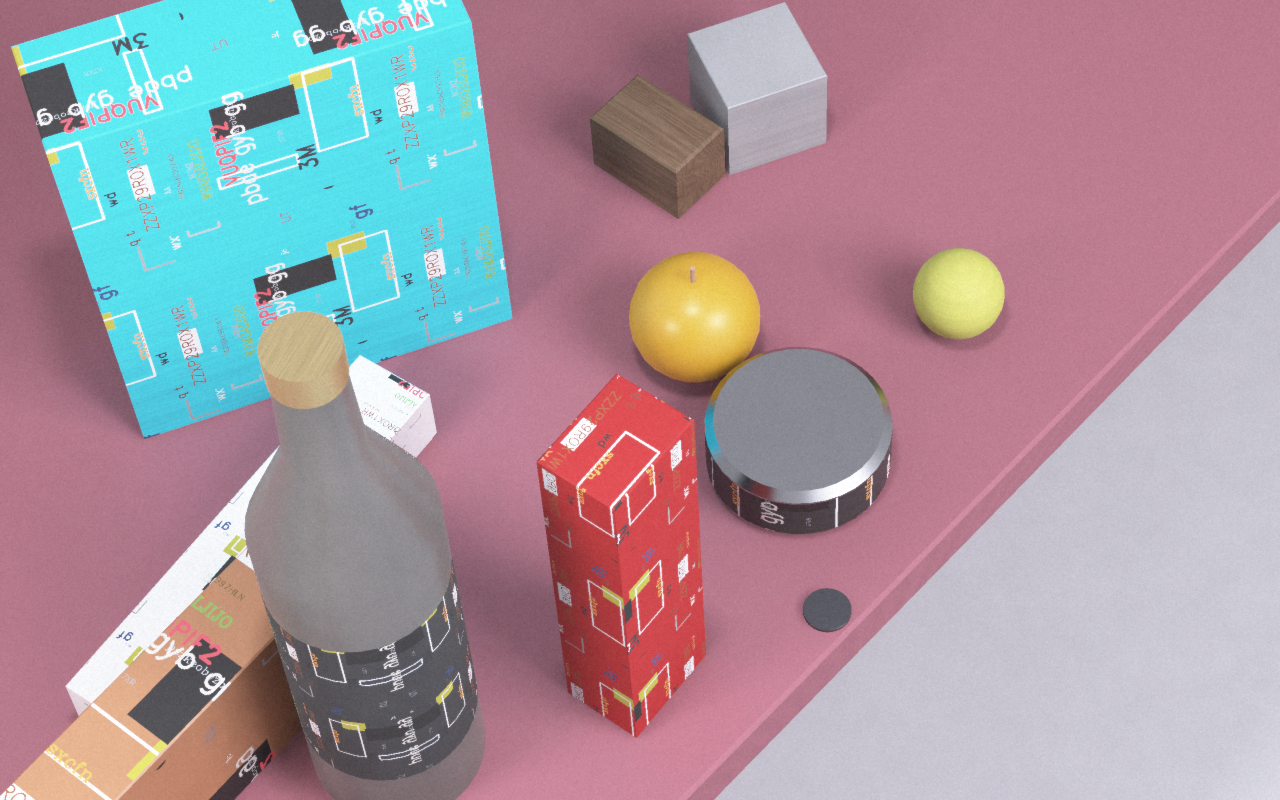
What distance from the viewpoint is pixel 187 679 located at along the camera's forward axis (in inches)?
45.91

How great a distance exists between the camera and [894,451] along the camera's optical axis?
131.0 centimetres

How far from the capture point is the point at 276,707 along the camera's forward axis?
3.974ft

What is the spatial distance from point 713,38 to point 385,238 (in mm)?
213

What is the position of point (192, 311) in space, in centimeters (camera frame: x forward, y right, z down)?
(127.0, -20.0, -4.0)

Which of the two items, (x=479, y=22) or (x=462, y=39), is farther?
(x=479, y=22)

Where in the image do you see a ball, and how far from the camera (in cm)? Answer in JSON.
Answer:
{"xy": [958, 293], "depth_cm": 131.1}

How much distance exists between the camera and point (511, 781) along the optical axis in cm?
122.5

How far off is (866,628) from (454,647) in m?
0.222

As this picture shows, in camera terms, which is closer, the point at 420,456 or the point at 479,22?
the point at 420,456

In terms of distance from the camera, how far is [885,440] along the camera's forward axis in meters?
1.275

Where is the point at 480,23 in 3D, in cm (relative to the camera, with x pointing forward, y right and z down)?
(146.8, -8.2, -19.5)

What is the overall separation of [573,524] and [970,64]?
438 millimetres

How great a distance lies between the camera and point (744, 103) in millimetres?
1364

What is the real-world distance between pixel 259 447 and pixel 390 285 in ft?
0.328

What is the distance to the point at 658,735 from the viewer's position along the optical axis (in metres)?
1.234

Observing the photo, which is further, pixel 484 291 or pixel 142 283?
pixel 484 291

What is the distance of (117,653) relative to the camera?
123.0 cm
